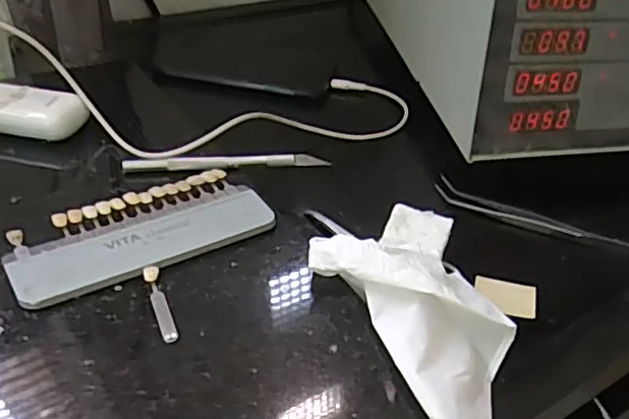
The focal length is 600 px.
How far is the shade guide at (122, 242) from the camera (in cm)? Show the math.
Edge pixels: (6, 276), (258, 194)
Real span ≈ 16.2 cm
Span in the image = √((258 - 6)² + (276 - 194)²) = 265 px
Distance = focal length · real span / span in the image = 600 · 16.2 / 265 = 36.7 cm
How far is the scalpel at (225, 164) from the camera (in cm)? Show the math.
Edge pixels: (121, 165), (323, 160)
Real span ≈ 14.6 cm
Span in the image = √((323 - 121)² + (165 - 160)²) = 202 px
Distance = focal length · real span / span in the image = 600 · 14.6 / 202 = 43.4 cm
